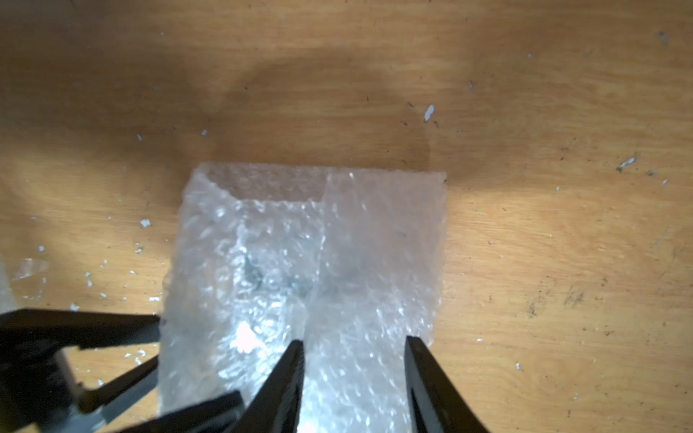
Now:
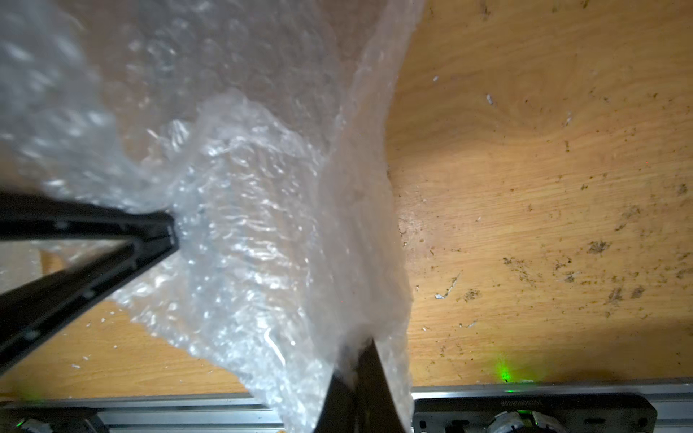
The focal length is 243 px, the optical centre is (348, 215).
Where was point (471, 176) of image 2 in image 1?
[487, 410]
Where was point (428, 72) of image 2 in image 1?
[475, 334]
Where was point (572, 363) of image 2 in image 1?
out of view
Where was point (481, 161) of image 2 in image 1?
[499, 403]
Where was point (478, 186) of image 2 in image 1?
[491, 418]
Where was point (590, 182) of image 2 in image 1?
out of view
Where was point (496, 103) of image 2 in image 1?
[523, 370]
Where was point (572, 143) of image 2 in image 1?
[573, 413]
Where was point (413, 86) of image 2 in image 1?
[459, 339]
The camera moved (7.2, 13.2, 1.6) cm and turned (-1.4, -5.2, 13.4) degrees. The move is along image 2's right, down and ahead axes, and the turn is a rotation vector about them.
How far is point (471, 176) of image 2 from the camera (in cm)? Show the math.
Match in image 1: (487, 410)
Lens distortion: small, but non-square pixels can throw off triangulation
Depth by eye ≈ 16.6 cm
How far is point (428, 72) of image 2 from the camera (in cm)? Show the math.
Match in image 1: (475, 334)
Lens distortion: small, but non-square pixels can throw off triangulation
Depth by eye ≈ 14.9 cm
